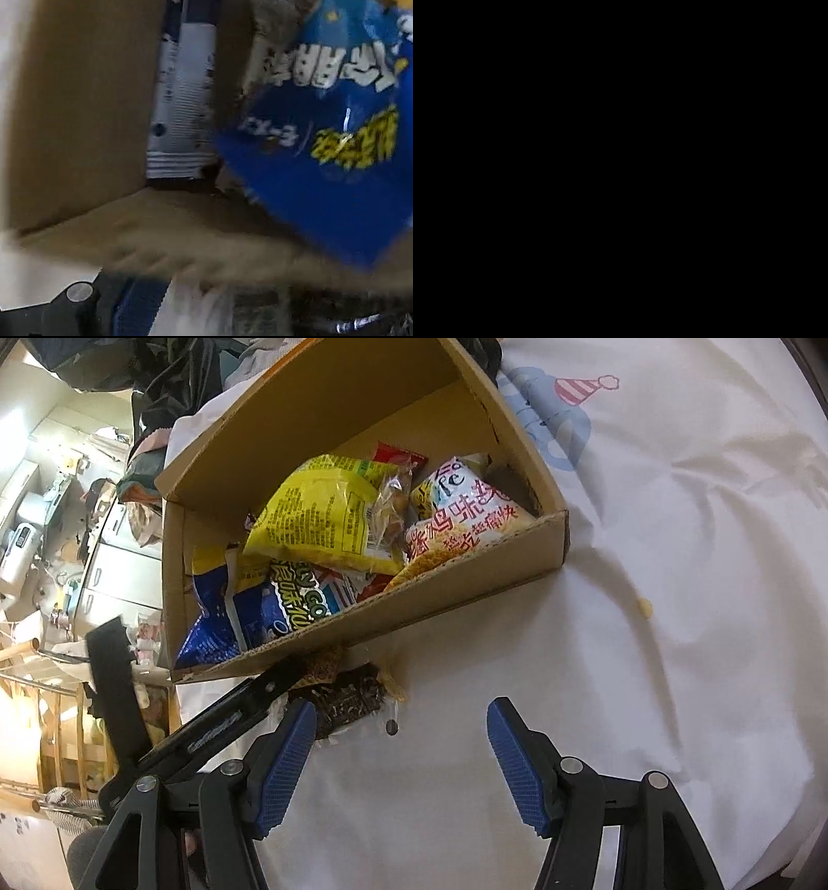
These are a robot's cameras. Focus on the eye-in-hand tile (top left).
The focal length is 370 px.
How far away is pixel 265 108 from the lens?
8.2 cm

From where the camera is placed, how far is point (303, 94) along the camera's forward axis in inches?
2.79

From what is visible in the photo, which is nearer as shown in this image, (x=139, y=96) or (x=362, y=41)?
(x=362, y=41)

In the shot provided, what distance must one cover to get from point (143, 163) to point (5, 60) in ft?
0.325

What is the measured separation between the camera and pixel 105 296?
0.279 feet

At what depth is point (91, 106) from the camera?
0.229 feet

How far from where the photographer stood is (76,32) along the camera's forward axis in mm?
58

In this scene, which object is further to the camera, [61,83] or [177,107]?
[177,107]

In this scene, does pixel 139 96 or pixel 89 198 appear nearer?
pixel 89 198

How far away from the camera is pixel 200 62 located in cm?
12.5

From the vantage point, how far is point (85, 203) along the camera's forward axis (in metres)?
0.070

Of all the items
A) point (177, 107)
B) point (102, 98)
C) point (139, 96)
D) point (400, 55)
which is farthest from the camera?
point (177, 107)

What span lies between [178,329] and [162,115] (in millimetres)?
76

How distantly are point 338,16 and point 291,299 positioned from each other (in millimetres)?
96

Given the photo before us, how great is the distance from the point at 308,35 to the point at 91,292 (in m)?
0.077

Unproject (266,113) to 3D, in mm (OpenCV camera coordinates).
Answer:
(13, -12, 81)

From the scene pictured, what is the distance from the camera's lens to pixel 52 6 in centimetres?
4.8

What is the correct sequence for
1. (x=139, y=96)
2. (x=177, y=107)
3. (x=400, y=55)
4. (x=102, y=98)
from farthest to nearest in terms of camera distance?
(x=177, y=107) → (x=139, y=96) → (x=102, y=98) → (x=400, y=55)

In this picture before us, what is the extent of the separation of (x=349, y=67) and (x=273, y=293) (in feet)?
0.294

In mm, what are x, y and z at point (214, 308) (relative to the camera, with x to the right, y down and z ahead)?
(1, 50, 129)

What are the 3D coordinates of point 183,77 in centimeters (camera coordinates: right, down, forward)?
(-0.8, -3.0, 12.5)

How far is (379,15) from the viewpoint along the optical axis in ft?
0.191
